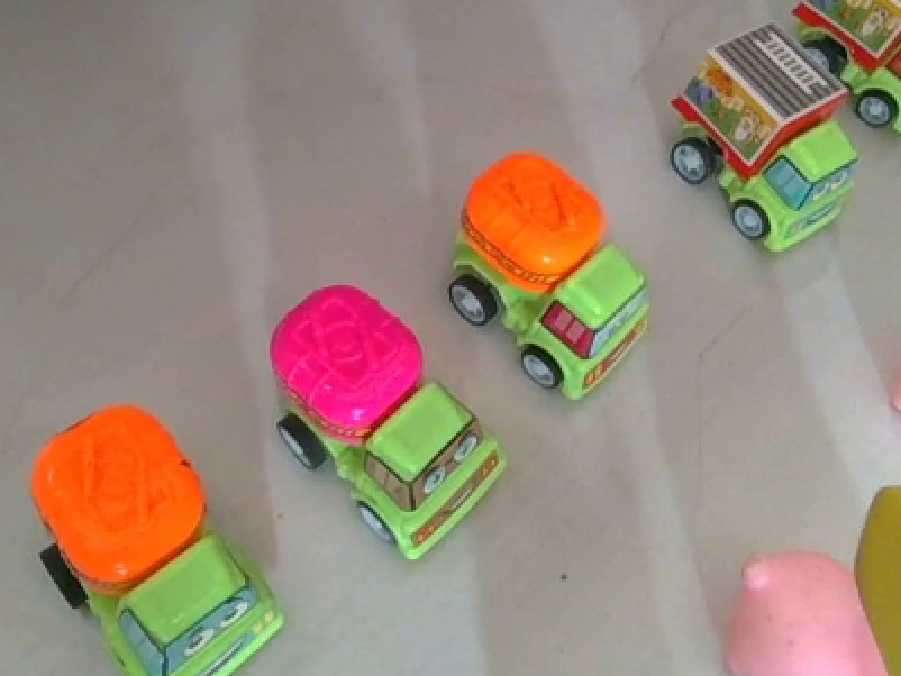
If the orange-topped car located at (142, 558) were nudged slightly to the left from the camera's view, would the orange-topped car located at (142, 558) and the magenta-topped car located at (378, 412) end up closer together or further apart? Format: JSON
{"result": "further apart"}
Is a small leftward camera yaw a good way to centre the orange-topped car located at (142, 558)? Format: JSON
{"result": "yes"}
